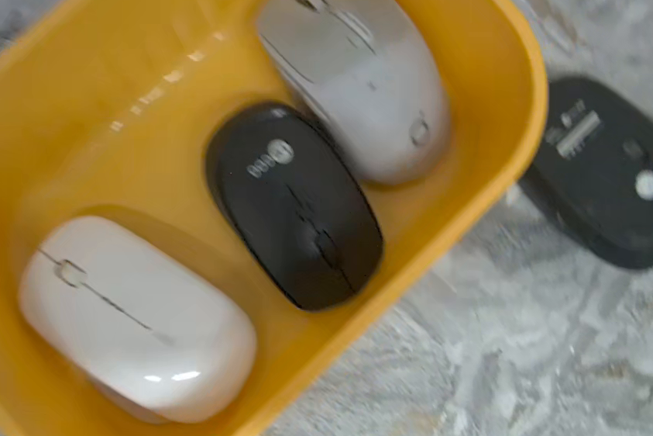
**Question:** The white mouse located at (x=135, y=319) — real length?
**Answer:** 108 millimeters

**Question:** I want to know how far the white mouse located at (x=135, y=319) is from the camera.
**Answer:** 221 millimeters

